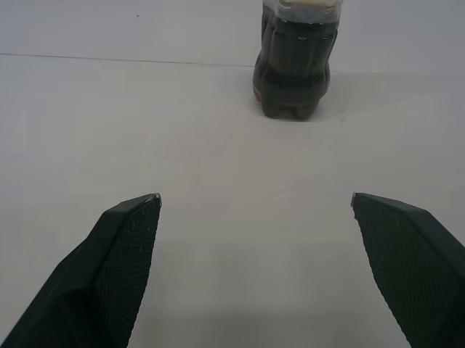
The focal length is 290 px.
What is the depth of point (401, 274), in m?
0.07
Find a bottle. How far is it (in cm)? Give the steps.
Pixel: (294, 69)
Opposite edges: (259, 52), (328, 61)
Size in pixels = √((328 - 259)² + (61 - 52)²) = 70 px
Physical size ≈ 4.8 cm
Depth = focal length × physical size / size in pixels = 290 × 4.8 / 70 = 19.9 cm
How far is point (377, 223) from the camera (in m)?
0.09
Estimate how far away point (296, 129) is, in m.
0.22
